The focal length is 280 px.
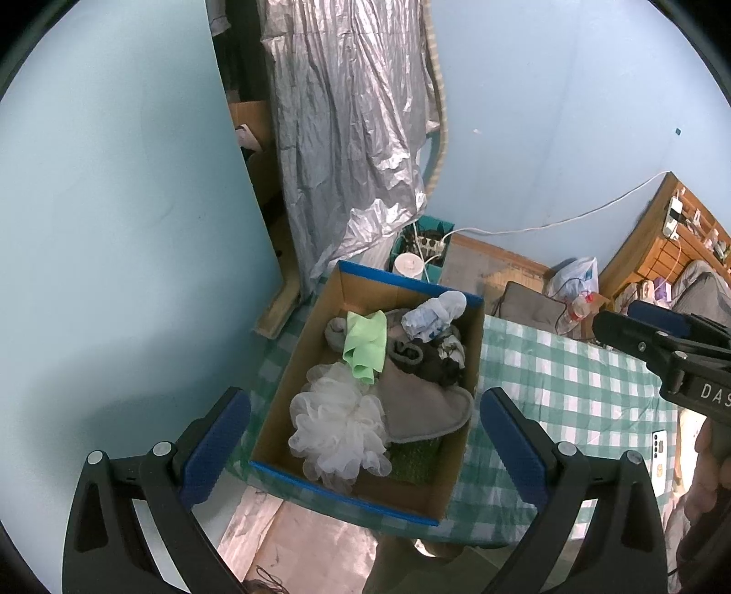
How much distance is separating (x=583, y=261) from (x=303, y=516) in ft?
5.644

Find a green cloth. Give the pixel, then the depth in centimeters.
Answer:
[366,343], 35.5 centimeters

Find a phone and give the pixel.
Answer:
(659, 452)

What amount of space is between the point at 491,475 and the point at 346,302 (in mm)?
383

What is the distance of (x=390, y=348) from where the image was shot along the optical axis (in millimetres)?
356

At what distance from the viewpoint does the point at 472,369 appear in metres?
0.334

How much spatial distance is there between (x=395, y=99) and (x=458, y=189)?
82.3 cm

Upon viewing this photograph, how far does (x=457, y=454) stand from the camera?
0.918 feet

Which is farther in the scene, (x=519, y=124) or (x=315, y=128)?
(x=519, y=124)

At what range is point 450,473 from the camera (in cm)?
27.4

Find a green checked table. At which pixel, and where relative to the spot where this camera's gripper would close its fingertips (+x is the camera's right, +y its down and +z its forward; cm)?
[571, 388], offset (38.7, 11.5, 26.9)

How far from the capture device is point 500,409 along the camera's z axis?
0.090m

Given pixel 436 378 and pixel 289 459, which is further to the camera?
pixel 289 459

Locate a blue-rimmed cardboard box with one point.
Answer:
(475, 347)

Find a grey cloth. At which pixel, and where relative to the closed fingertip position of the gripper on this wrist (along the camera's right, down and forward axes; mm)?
[420,406], offset (64, 76, 165)

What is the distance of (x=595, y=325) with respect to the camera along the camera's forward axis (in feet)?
0.389

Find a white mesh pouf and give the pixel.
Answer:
(338,430)

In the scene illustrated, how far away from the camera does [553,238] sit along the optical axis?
1.193 m

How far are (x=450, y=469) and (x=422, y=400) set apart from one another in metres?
0.096

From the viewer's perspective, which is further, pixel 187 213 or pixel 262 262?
pixel 262 262

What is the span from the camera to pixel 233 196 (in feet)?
0.964

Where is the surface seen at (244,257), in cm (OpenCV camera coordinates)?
(-16.4, -6.9, 35.8)

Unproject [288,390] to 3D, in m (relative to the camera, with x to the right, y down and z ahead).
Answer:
(-0.096, 0.106, 0.341)
